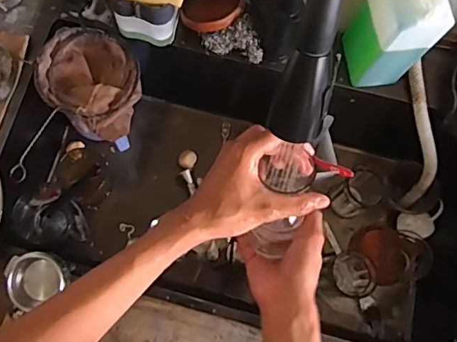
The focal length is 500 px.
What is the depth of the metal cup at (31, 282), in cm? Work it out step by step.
Edge pixels: (7, 296), (63, 266)
Actual size ≈ 7.6 cm
Size in pixels = sqrt((63 - 7)^2 + (296 - 266)^2) = 64 px
Distance = focal length * actual size / size in pixels = 500 * 7.6 / 64 = 59.4 cm
